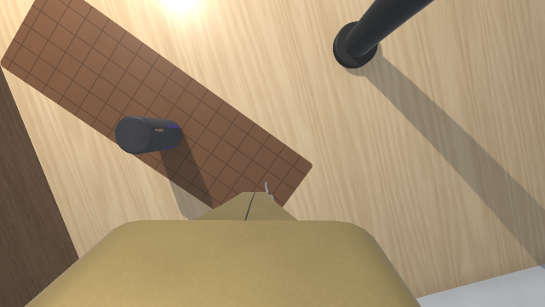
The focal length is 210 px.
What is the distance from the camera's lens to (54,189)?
48.6 centimetres

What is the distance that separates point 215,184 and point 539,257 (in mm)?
799

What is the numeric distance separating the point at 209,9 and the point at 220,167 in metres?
0.340

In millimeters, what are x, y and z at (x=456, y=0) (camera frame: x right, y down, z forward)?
(393, -326, 447)

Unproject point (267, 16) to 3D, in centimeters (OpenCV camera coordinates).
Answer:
(-1.0, -29.3, 44.9)

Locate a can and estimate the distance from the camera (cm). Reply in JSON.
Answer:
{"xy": [146, 134], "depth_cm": 35.2}

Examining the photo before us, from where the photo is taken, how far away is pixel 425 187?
488 mm

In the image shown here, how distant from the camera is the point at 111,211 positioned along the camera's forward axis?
0.492 m

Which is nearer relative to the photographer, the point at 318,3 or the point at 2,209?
the point at 318,3

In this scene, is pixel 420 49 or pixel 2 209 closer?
pixel 420 49

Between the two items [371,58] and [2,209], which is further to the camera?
[2,209]

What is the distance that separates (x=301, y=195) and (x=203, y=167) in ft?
0.773

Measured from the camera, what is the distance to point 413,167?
483 millimetres

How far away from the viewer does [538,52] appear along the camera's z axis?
0.458m

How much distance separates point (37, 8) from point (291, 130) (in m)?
0.600

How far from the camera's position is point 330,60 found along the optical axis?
459mm

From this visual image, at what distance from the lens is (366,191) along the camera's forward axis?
48.9cm

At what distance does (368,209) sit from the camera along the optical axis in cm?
49.3
